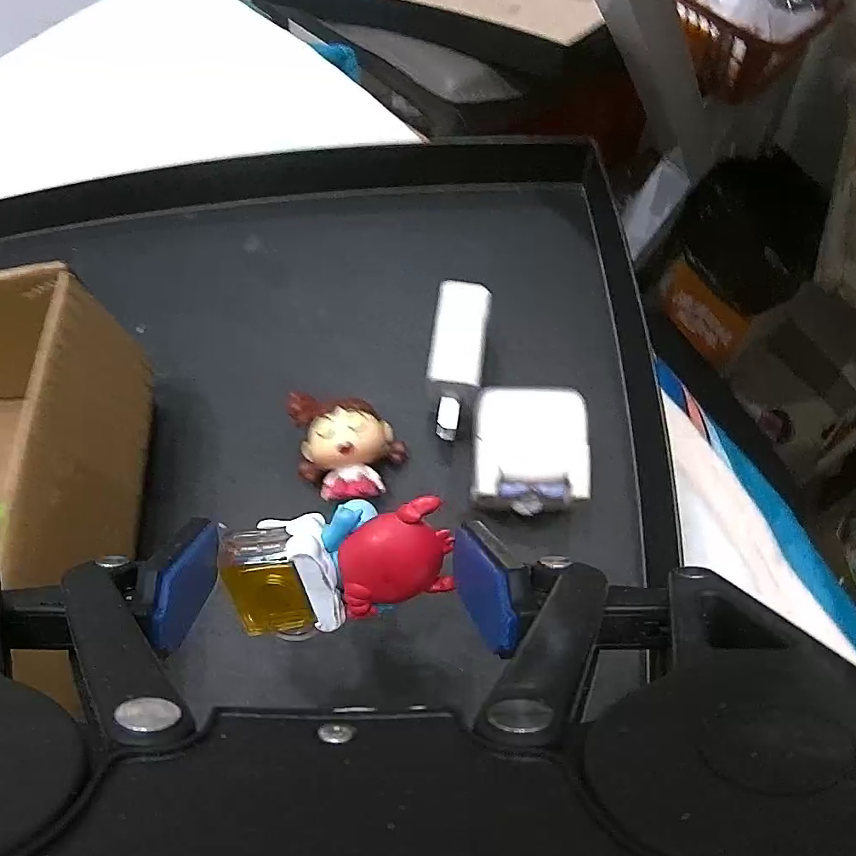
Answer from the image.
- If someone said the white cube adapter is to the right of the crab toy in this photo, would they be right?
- yes
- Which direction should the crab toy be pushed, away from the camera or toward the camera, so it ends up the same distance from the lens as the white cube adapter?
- away from the camera
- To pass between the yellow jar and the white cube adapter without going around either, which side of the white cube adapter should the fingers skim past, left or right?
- left
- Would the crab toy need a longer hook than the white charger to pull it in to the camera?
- no
